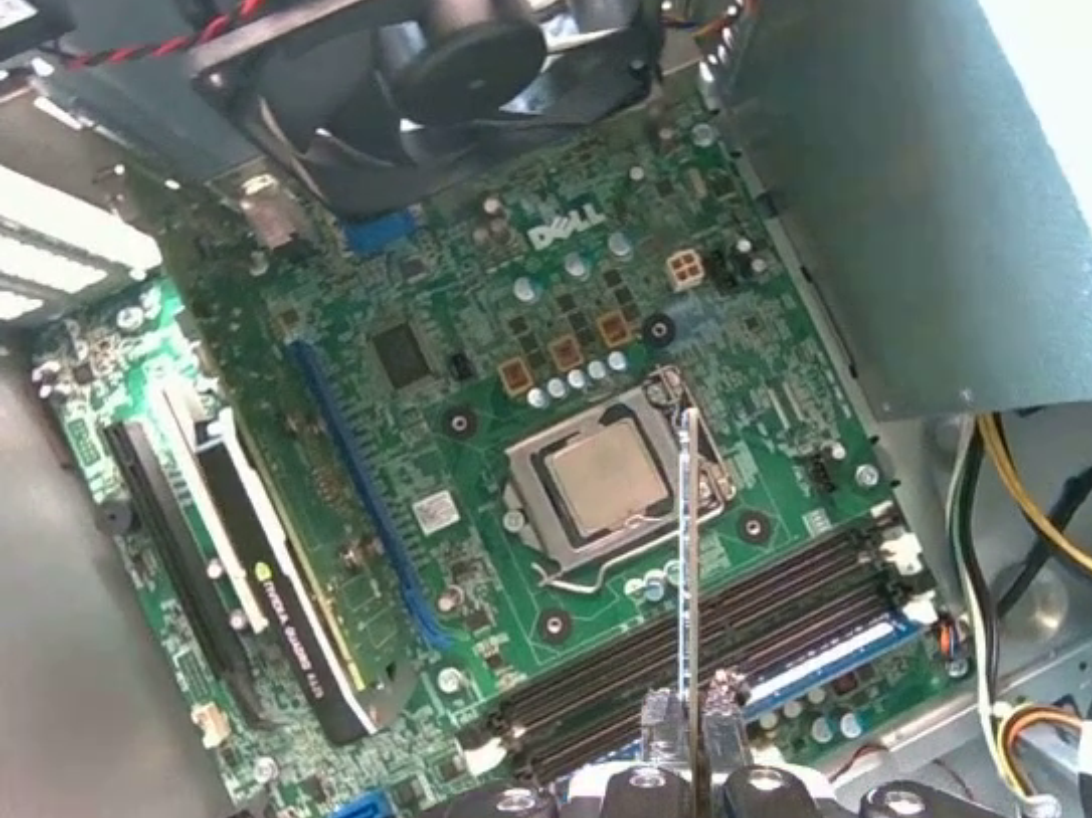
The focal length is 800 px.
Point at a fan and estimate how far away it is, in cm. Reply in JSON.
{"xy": [463, 45], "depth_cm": 16.2}
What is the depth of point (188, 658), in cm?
26.1
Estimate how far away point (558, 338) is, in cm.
26.7
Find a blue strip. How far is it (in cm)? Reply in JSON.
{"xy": [306, 356], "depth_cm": 26.1}
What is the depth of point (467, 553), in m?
0.269
